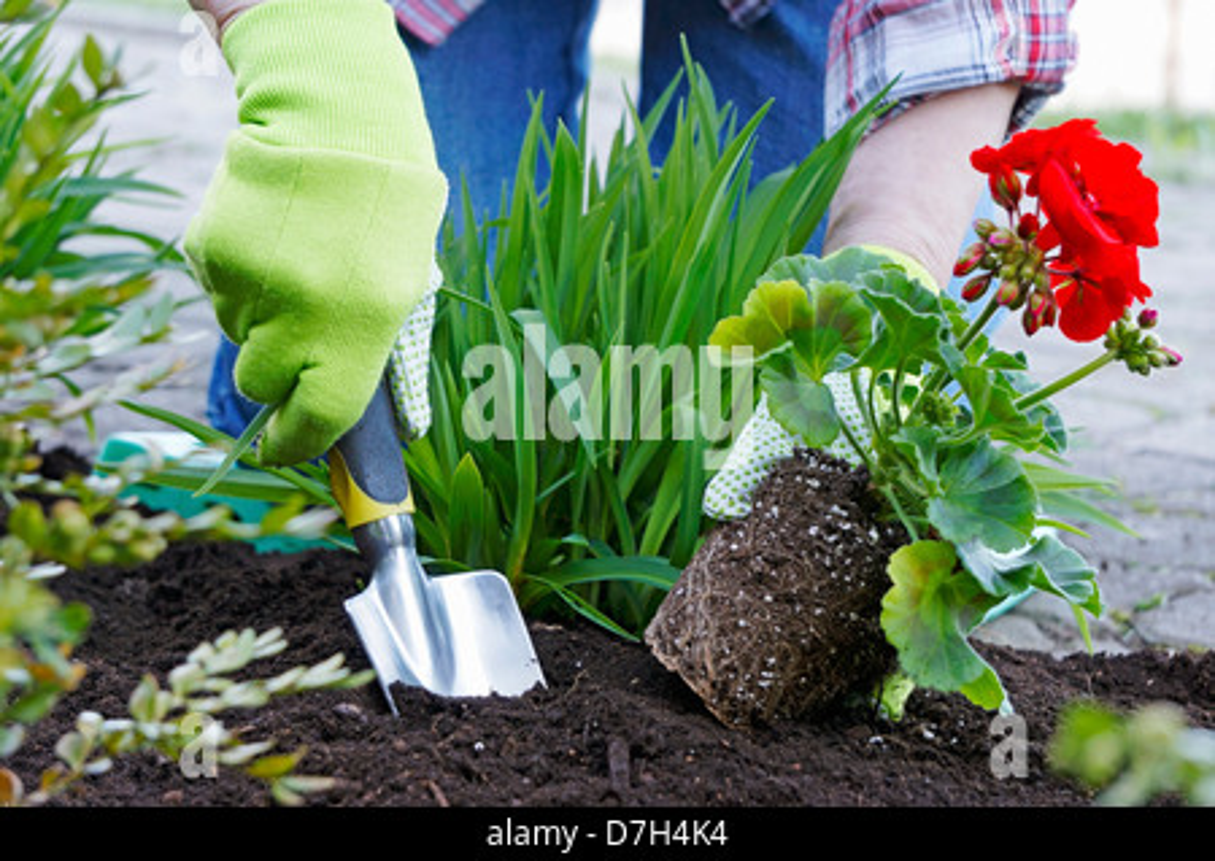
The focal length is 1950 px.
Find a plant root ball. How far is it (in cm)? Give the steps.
Position in the image: (784, 597)
Endpoints: (714, 713), (862, 470)
Apparent size = √((862 - 714)² + (713 - 470)²) = 285 px
Actual size ≈ 12.5 cm
Distance from the camera = focal length × actual size / apparent size = 1950 × 12.5 / 285 = 85.5 cm
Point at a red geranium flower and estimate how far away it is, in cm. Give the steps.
Position in the image: (1084, 217)
Endpoints: (1054, 128), (1116, 317)
Apparent size = √((1116 - 1054)² + (317 - 128)²) = 199 px
Actual size ≈ 8.2 cm
Distance from the camera = focal length × actual size / apparent size = 1950 × 8.2 / 199 = 80.4 cm
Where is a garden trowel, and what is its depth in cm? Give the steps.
Position in the image: (414, 597)
Endpoints: (344, 438), (481, 695)
Apparent size = √((481 - 344)² + (695 - 438)²) = 291 px
Actual size ≈ 13.6 cm
Distance from the camera = focal length × actual size / apparent size = 1950 × 13.6 / 291 = 91.1 cm
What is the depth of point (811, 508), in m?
0.87
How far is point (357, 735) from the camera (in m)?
0.84
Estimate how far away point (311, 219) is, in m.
0.84
